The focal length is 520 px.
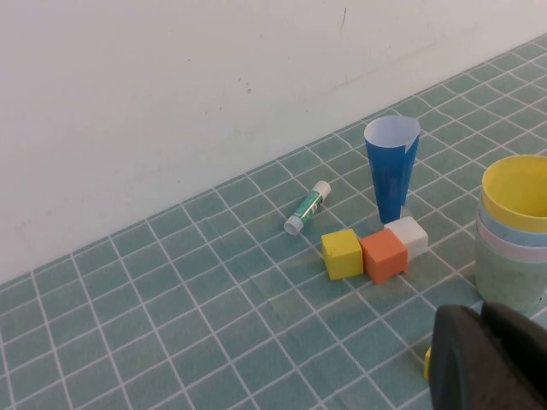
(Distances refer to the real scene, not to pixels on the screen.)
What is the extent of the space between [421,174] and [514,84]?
0.257 metres

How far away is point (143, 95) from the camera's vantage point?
57.6 centimetres

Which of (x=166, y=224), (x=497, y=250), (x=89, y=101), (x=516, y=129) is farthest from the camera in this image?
(x=516, y=129)

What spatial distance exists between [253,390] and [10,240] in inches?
13.01

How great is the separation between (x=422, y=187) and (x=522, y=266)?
0.223m

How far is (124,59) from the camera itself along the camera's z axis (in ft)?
1.785

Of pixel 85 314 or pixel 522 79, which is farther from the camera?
pixel 522 79

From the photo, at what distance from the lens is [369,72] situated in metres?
0.727

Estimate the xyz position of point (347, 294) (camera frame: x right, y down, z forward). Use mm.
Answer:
(72, 84, 525)

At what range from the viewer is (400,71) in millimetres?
757

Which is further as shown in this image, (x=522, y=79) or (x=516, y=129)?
(x=522, y=79)

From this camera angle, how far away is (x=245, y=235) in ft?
2.009

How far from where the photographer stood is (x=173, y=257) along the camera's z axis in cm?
60.2

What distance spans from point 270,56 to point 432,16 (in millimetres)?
260

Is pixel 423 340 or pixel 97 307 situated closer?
pixel 423 340

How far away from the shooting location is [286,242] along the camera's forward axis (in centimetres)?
59.4

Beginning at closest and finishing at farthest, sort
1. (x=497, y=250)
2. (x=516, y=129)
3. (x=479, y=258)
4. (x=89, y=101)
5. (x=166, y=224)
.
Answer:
(x=497, y=250) < (x=479, y=258) < (x=89, y=101) < (x=166, y=224) < (x=516, y=129)

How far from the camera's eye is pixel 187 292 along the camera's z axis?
1.832 feet

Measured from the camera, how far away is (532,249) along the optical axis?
409 millimetres

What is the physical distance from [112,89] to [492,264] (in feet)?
1.352

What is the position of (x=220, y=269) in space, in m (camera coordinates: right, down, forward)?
(-0.062, 0.065, 0.576)

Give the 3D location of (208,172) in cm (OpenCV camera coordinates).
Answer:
(-8.7, -5.1, 67.6)

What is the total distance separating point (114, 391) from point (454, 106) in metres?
0.585
